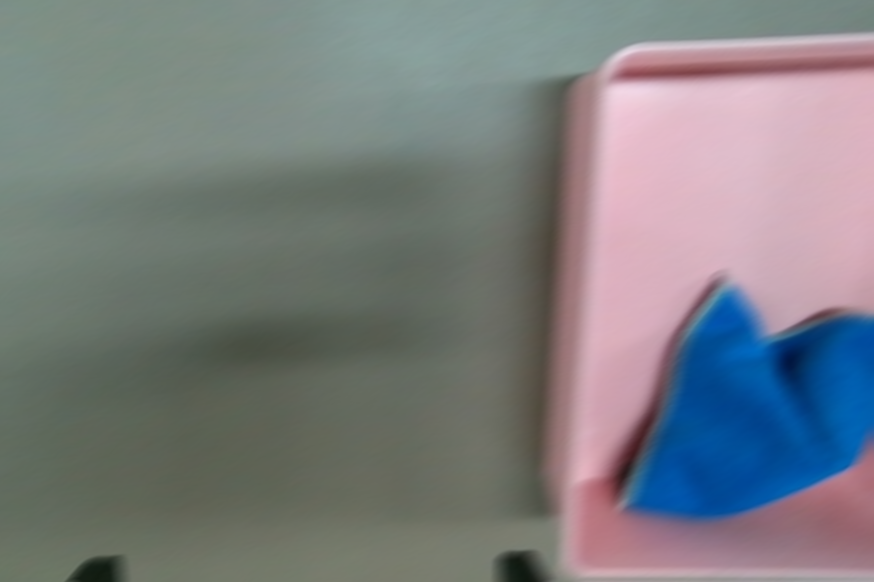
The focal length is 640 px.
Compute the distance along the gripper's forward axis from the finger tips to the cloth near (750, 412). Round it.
24 cm
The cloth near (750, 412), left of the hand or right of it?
right
